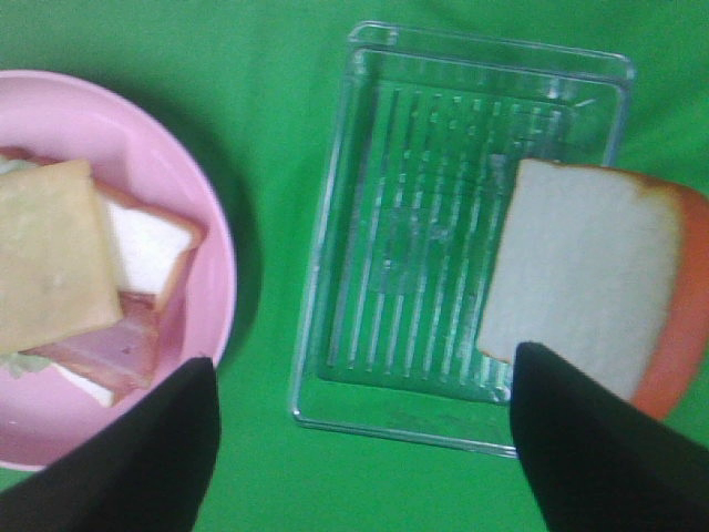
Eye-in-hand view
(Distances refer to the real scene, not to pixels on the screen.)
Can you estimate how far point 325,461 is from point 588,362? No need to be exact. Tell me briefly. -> Roughly 19 cm in a straight line.
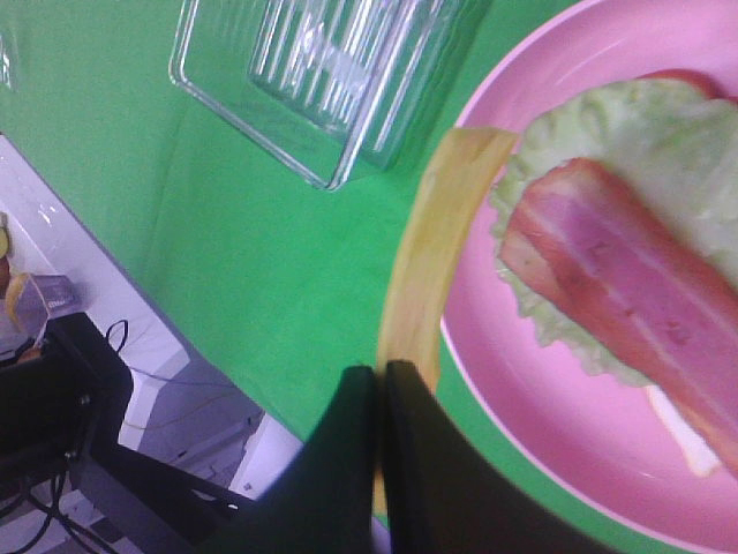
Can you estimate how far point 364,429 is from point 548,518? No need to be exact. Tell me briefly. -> Roughly 3 cm in a straight line.
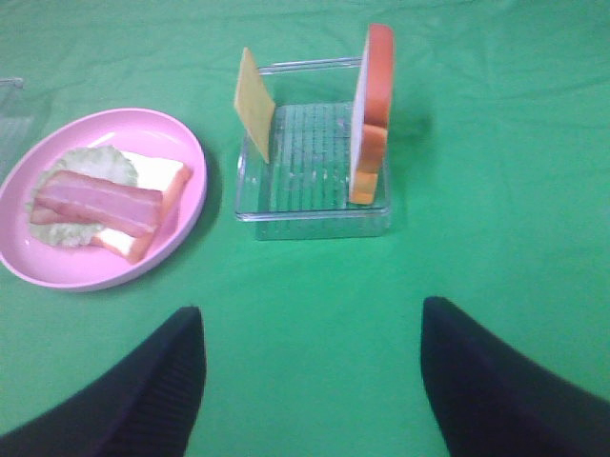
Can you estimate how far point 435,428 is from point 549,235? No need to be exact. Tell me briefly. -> Roughly 18 cm in a straight line.
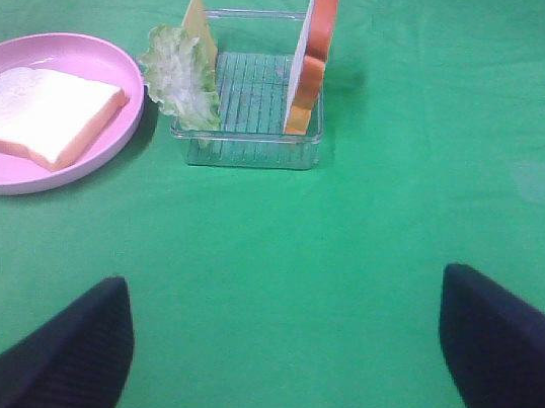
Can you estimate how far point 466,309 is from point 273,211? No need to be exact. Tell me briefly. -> Roughly 33 cm in a straight line.
